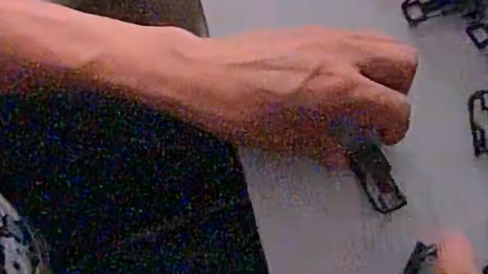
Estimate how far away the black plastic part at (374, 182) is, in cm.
32.6
